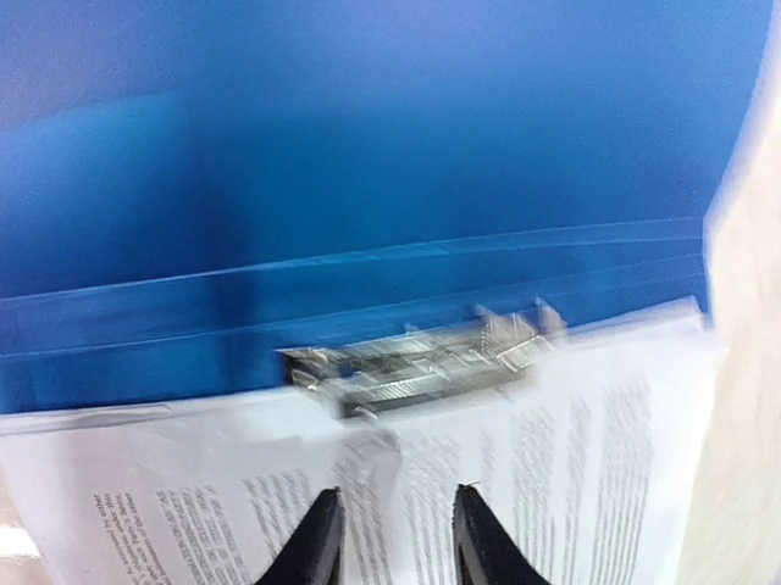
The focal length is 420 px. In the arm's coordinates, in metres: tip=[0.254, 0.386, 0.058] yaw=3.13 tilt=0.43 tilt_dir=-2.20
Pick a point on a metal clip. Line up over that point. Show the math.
Metal clip: at (415, 358)
Where the gripper would land: (367, 444)
Error right in the picture: about 0.018 m
Error up in the picture: about 0.027 m
Picture right, in the arm's axes = (cos(yaw), sin(yaw)) = (cos(3.13), sin(3.13)) = (-1.000, 0.012)
Picture up, in the arm's axes = (-sin(yaw), cos(yaw)) = (-0.012, -1.000)
Move = error right * picture right + error up * picture up = 0.018 * (-1.000, 0.012) + 0.027 * (-0.012, -1.000) = (-0.018, -0.027) m
New position = tip + move = (0.254, 0.386) + (-0.018, -0.027) = (0.236, 0.359) m
Length of the move = sqrt((-0.018)^2 + (-0.027)^2) = 0.032 m
Lined up to begin with (within 0.02 m)? 0.032 >= 0.02, so no
